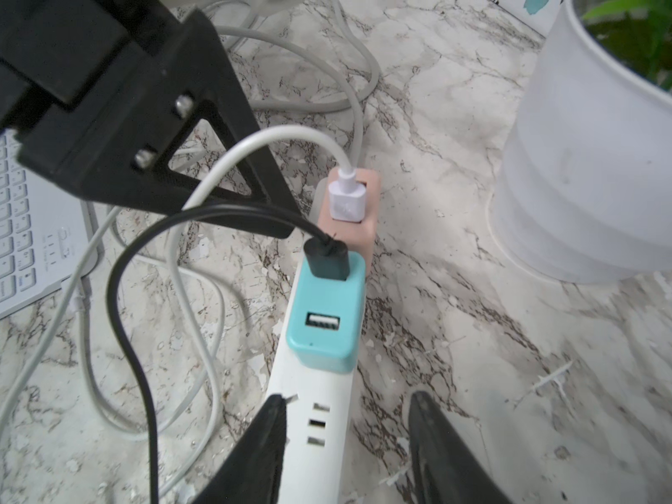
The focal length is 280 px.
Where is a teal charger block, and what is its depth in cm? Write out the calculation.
Location: (323, 334)
Edge pixels: (293, 304), (362, 315)
Size in the image = sqrt((362 - 293)^2 + (315 - 304)^2) = 70 px
Real size: about 2.6 cm
Distance from the camera = focal length * real size / size in the image = 280 * 2.6 / 70 = 10.4 cm
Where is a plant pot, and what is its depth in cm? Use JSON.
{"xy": [617, 200], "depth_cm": 11.2}
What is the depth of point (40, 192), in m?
0.22
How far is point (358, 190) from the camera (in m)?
0.11
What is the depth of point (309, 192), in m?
0.22
